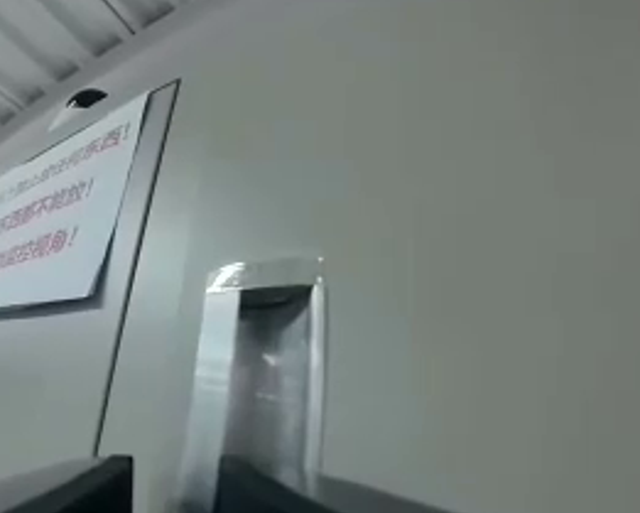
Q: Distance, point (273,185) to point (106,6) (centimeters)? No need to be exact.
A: Just about 142 cm.
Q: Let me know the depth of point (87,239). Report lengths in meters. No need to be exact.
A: 0.17 m, roughly.
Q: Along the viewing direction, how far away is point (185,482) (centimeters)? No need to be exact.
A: Looks like 11 cm.
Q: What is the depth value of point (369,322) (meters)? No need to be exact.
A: 0.11 m or so.
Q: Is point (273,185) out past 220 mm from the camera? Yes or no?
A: No.
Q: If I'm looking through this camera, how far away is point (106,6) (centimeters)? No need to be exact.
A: I'd say 103 cm.
